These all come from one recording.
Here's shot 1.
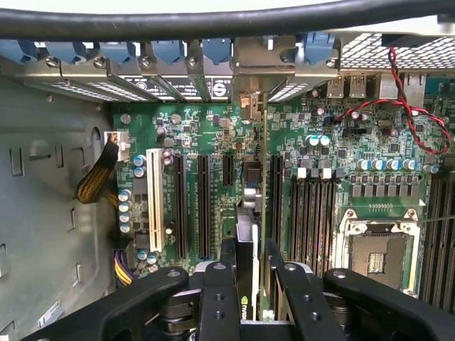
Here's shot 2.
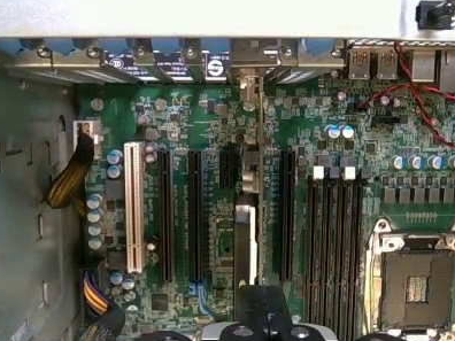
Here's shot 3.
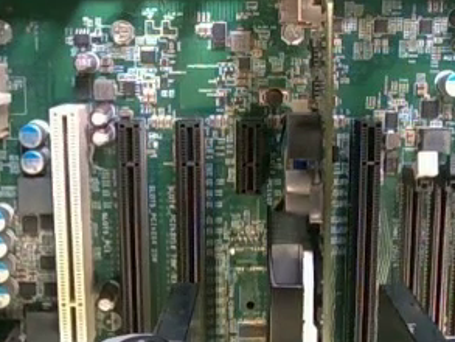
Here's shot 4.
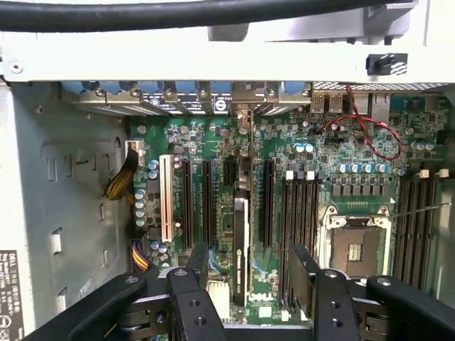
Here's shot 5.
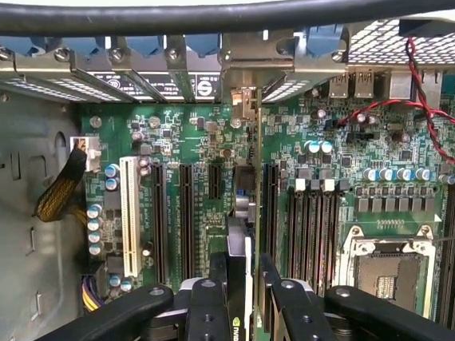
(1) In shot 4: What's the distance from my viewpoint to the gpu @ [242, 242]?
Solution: 21.2 centimetres
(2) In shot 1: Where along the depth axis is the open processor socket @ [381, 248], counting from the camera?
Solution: 25.0 centimetres
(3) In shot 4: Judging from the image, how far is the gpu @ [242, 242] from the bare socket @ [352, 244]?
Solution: 14.9 centimetres
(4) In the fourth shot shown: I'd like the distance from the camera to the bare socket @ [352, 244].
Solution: 29.5 centimetres
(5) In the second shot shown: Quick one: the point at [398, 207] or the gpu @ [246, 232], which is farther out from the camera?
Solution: The point at [398, 207]
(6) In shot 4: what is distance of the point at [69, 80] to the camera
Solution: 12.3 centimetres
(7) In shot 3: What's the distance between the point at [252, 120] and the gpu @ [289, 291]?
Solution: 7.9 centimetres
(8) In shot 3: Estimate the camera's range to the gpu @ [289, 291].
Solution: 14.5 centimetres
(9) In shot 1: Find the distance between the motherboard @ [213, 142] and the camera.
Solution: 23.6 centimetres
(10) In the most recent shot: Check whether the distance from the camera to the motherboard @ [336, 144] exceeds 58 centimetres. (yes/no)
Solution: No
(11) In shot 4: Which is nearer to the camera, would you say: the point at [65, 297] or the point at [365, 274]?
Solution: The point at [65, 297]
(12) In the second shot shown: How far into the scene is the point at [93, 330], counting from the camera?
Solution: 24.1 centimetres
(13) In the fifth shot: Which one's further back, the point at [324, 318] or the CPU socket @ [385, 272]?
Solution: The CPU socket @ [385, 272]
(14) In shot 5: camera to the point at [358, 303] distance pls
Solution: 9.8 centimetres
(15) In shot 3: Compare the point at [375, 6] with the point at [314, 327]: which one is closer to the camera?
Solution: The point at [314, 327]
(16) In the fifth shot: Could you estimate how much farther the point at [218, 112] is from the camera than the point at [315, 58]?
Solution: 10.9 centimetres
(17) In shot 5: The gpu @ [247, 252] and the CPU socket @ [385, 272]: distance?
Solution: 16.3 centimetres
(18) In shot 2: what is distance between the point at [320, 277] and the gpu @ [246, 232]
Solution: 10.7 centimetres
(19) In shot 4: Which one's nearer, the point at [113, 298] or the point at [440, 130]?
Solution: The point at [113, 298]
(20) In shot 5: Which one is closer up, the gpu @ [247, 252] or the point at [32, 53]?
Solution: The point at [32, 53]
